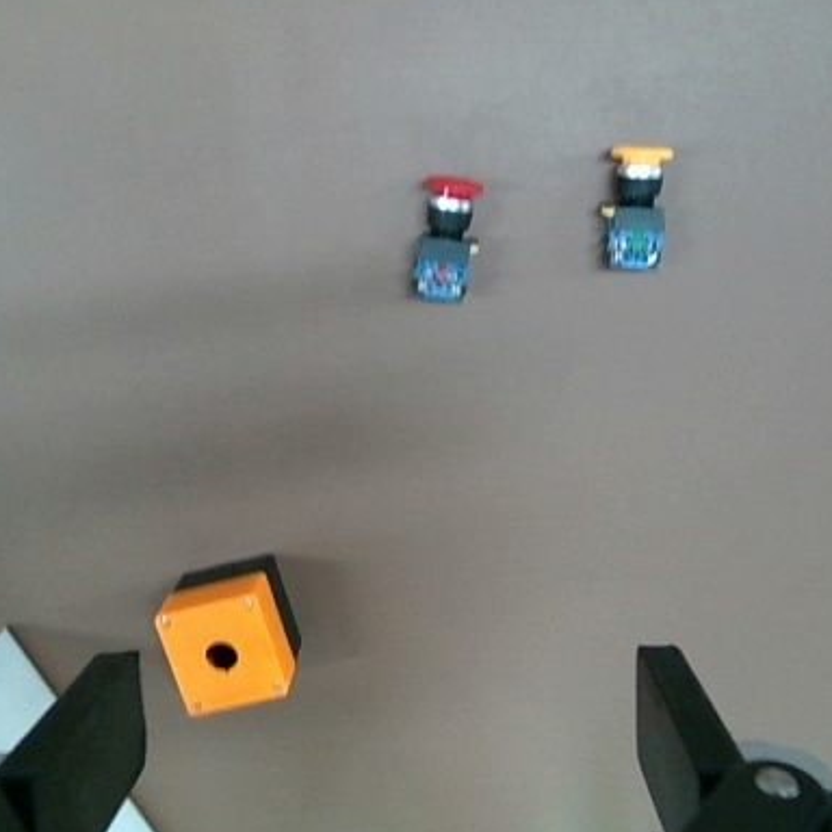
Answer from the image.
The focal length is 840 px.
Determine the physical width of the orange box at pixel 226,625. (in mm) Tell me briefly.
87 mm or so.

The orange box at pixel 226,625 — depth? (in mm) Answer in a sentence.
I'd estimate 555 mm.

